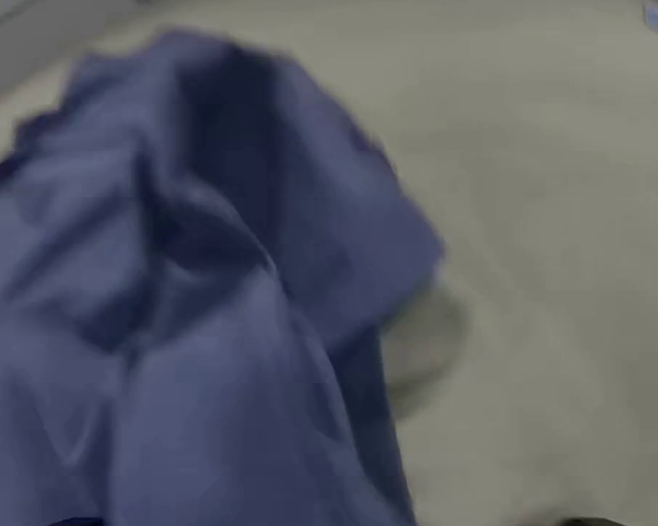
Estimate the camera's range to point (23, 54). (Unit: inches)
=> The depth of point (23, 54) is 23.9 inches.
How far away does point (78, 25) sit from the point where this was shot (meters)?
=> Point (78, 25) appears at a camera distance of 0.620 meters.
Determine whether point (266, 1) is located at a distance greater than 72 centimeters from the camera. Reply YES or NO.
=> NO
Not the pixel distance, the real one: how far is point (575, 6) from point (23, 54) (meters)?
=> The distance separating point (575, 6) and point (23, 54) is roughly 0.880 meters.
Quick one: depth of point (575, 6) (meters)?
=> Point (575, 6) is at a depth of 0.278 meters.
